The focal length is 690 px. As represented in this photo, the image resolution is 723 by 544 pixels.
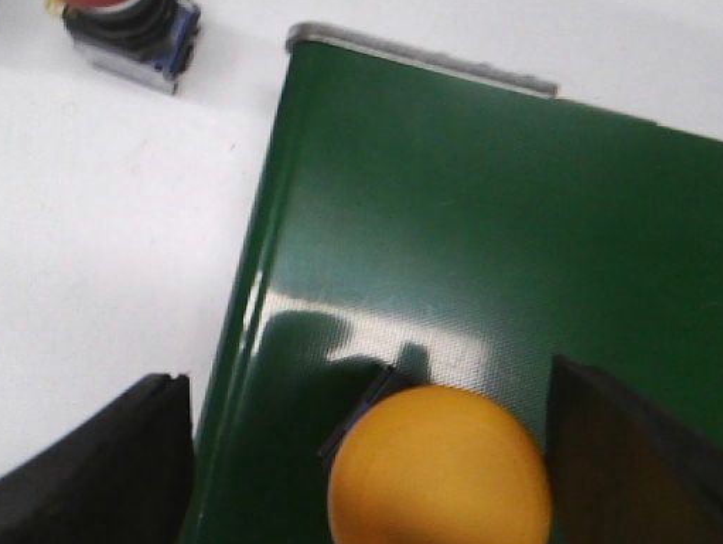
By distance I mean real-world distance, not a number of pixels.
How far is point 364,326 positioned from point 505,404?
4.5 cm

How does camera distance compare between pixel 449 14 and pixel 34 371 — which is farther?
pixel 449 14

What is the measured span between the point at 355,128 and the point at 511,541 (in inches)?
4.79

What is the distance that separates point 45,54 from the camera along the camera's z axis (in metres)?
0.259

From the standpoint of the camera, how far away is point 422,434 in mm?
113

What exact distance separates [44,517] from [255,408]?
0.383ft

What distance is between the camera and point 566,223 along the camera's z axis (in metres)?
0.200

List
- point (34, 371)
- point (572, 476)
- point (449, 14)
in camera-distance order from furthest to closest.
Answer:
point (449, 14), point (34, 371), point (572, 476)

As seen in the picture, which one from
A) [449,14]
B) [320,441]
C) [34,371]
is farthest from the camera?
[449,14]

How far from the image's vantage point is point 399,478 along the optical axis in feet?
0.367

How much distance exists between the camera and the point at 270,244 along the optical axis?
0.192 metres

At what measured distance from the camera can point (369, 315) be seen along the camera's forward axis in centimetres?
19.3

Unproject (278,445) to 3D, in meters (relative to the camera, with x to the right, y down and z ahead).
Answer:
(-0.022, 0.046, 0.188)

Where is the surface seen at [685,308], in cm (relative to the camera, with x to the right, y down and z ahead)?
(9.3, 1.0, 20.1)

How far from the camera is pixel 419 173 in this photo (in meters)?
0.197

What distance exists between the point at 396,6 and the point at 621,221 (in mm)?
131

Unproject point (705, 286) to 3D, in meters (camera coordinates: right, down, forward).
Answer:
(0.100, 0.004, 0.202)

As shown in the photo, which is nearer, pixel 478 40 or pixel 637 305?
pixel 637 305

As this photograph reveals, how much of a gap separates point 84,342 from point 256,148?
94 mm

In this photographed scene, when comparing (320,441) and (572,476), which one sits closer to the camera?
(572,476)

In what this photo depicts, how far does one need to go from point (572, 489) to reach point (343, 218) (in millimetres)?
104

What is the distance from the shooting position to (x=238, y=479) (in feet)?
0.610

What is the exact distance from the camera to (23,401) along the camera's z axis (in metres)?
0.249
